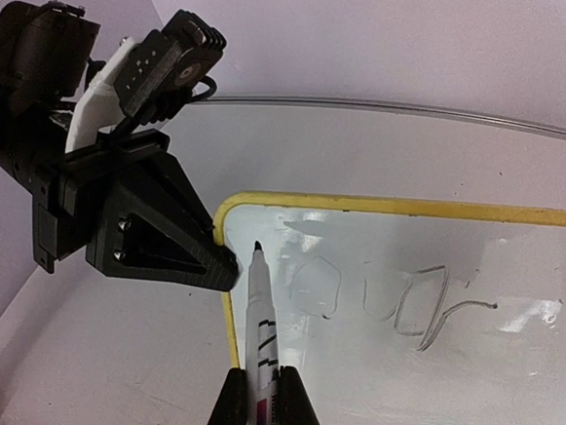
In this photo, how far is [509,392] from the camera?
4.76 inches

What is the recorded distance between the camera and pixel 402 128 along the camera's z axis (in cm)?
46.8

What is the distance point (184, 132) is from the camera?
2.094ft

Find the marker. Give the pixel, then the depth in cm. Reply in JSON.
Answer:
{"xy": [263, 317], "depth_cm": 11.0}

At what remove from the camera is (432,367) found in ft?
0.445

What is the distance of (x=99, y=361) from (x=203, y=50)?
0.368 meters

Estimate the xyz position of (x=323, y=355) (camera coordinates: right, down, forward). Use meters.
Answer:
(0.021, 0.072, 0.159)

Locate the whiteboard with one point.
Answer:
(545, 385)

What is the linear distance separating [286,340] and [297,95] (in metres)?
0.556

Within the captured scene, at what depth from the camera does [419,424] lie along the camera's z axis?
0.483ft

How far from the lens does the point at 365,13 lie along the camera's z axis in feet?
1.461

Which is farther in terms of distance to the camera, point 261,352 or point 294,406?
point 261,352

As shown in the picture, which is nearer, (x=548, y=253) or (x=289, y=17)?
(x=548, y=253)

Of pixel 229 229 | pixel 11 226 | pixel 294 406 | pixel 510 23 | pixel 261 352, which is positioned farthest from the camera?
pixel 11 226

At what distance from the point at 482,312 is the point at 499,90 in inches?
18.01

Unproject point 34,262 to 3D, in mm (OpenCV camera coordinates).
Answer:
(-452, 93, 492)

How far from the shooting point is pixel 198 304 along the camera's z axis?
35.7 cm

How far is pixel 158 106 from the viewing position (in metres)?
0.146

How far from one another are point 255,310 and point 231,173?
405 millimetres
